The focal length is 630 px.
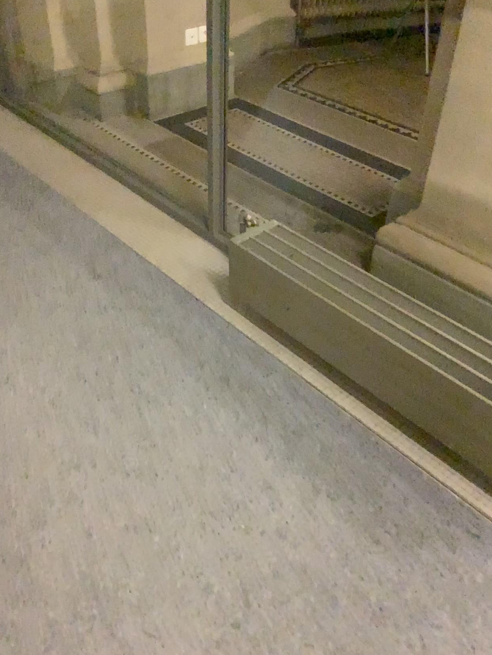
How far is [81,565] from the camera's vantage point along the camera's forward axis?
56.2 inches

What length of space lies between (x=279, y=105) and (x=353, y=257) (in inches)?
68.5

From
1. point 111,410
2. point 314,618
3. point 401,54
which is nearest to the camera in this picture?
point 314,618

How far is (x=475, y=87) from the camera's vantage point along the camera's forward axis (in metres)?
1.86

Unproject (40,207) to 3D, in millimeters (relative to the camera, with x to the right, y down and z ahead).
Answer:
(-892, -521, 2725)

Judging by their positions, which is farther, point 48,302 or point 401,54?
point 401,54

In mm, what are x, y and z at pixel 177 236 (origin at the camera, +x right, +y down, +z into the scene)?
(-280, -369, 2575)

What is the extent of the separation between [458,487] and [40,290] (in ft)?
4.96

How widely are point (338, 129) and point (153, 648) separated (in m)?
2.95

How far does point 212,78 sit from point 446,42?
2.51 ft

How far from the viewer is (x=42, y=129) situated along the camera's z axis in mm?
3447

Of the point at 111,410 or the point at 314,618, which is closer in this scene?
the point at 314,618

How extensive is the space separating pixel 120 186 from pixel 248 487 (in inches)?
69.5

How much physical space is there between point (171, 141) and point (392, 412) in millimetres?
2110

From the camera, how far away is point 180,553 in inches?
57.6

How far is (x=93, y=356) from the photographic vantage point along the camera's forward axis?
6.47ft

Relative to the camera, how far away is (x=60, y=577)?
1404mm

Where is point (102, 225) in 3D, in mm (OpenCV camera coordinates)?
(-596, -426, 2620)

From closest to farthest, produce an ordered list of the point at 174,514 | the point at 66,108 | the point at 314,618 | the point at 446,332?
the point at 314,618
the point at 174,514
the point at 446,332
the point at 66,108

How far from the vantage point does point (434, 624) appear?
1.34 meters

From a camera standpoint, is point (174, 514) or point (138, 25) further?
point (138, 25)

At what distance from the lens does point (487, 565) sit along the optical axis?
4.79ft

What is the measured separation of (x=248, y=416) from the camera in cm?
180
